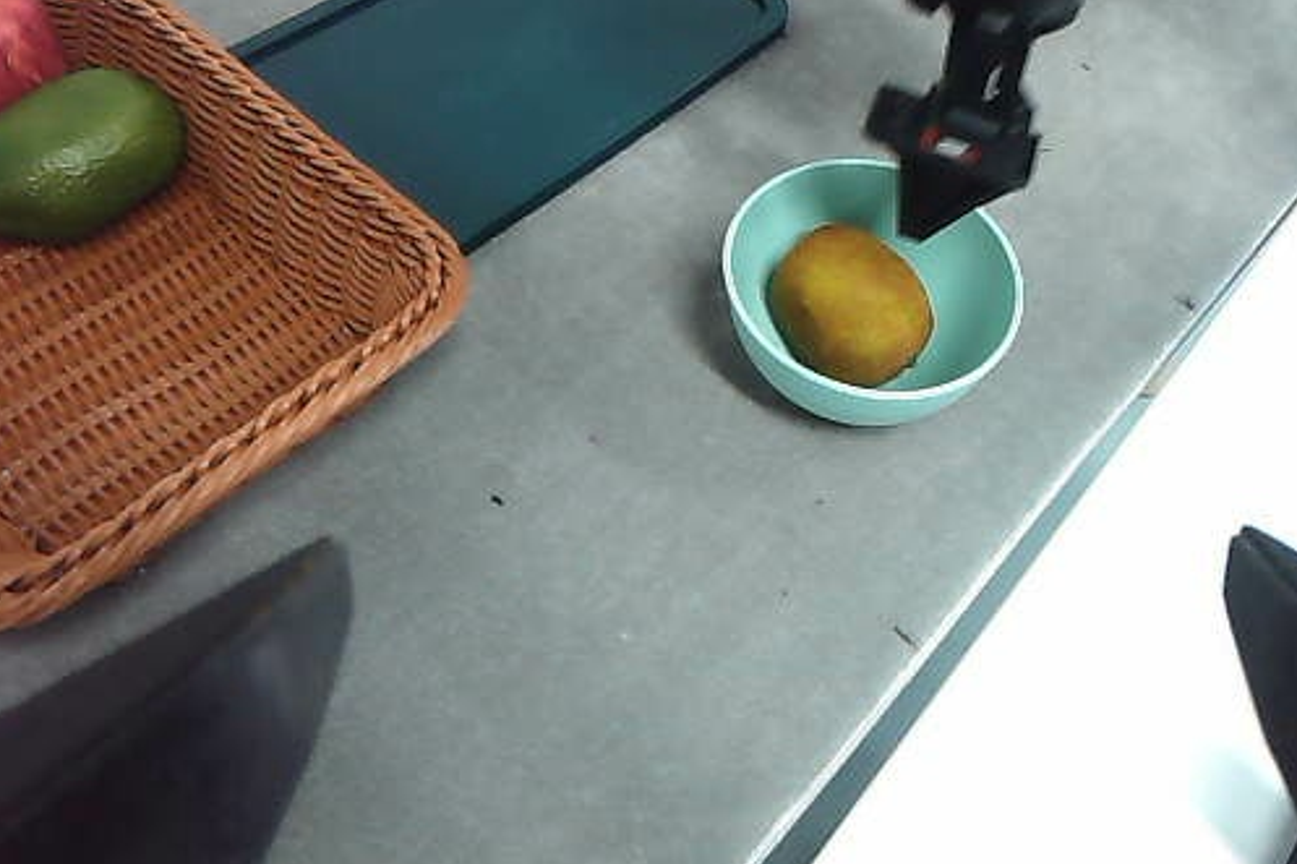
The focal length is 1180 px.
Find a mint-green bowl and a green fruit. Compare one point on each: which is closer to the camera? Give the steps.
Mint-green bowl: at (966, 267), depth ≈ 50.3 cm
Green fruit: at (84, 147), depth ≈ 44.8 cm
Compare the depths: 44.8 < 50.3
Answer: green fruit
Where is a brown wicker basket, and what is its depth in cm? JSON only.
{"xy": [126, 371], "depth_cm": 44.4}
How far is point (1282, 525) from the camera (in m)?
0.484
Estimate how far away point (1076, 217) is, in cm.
57.6
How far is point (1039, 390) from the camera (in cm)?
51.0
